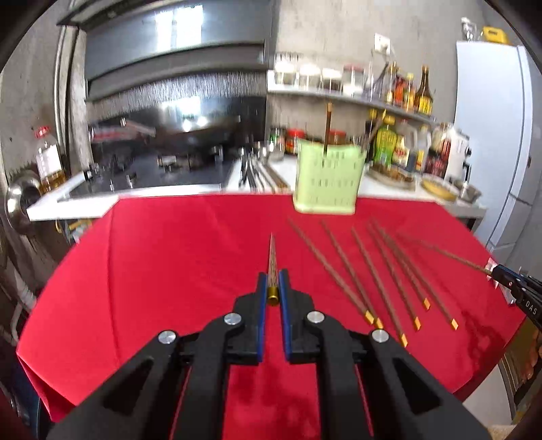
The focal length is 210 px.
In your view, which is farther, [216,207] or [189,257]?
[216,207]

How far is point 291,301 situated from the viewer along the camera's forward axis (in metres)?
0.091

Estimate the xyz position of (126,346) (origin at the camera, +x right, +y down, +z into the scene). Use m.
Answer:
(-0.167, 0.137, 0.171)

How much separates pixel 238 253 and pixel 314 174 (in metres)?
0.214

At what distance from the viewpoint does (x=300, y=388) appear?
15.7 cm

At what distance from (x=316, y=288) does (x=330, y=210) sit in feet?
0.730

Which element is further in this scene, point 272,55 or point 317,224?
point 272,55

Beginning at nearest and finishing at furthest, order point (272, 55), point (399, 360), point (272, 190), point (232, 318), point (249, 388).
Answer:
point (399, 360) < point (232, 318) < point (249, 388) < point (272, 190) < point (272, 55)

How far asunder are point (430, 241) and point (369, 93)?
64.6 cm

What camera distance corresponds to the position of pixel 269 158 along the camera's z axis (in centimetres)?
74.0

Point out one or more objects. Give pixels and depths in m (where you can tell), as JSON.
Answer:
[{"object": "dark wooden chopstick", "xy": [273, 261]}, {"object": "dark stovetop", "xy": [163, 173], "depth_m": 0.619}, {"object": "table", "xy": [169, 271], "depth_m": 0.281}]

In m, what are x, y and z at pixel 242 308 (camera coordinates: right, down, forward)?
(-0.012, 0.036, 0.088)

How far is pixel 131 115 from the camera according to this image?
70.9cm

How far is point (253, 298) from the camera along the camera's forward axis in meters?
0.094

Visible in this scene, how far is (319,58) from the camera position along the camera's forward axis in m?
0.644

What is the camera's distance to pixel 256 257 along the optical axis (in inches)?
12.48

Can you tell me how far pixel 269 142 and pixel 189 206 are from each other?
0.545 metres

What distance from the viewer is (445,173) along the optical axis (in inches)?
26.97
